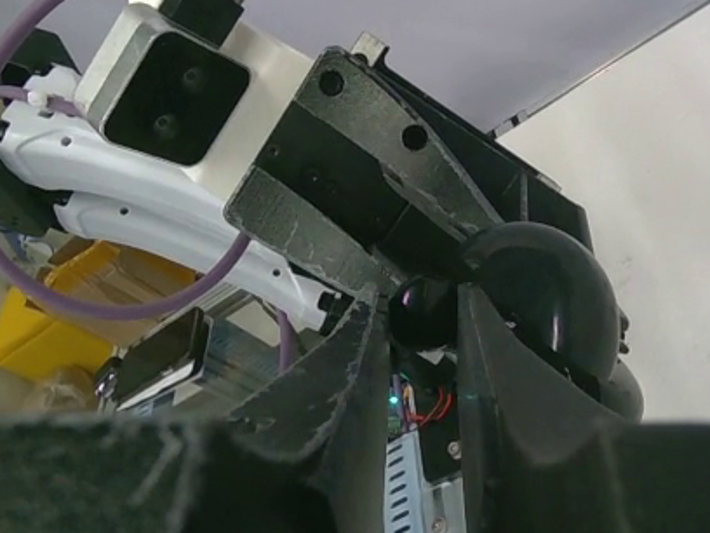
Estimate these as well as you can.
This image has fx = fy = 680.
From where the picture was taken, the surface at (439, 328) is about 14.1 centimetres away.
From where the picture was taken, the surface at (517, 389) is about 8.8 centimetres away.
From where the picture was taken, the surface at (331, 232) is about 21.1 centimetres away.
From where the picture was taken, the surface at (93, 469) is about 3.5 centimetres away.
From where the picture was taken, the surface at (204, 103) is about 22.9 centimetres away.
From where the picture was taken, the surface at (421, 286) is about 14.2 centimetres away.
